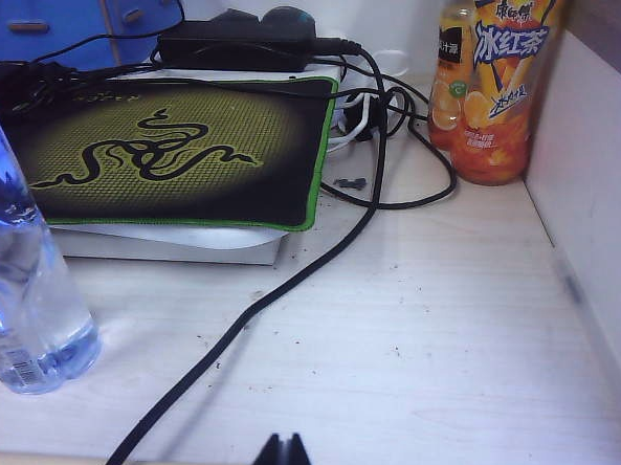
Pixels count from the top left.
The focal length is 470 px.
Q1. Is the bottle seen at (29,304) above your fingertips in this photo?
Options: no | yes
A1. yes

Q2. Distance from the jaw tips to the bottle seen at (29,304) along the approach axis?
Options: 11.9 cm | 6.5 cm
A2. 11.9 cm

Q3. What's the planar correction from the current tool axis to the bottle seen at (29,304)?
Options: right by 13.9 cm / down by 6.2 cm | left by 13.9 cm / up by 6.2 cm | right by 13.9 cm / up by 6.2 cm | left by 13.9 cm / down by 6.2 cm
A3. left by 13.9 cm / down by 6.2 cm

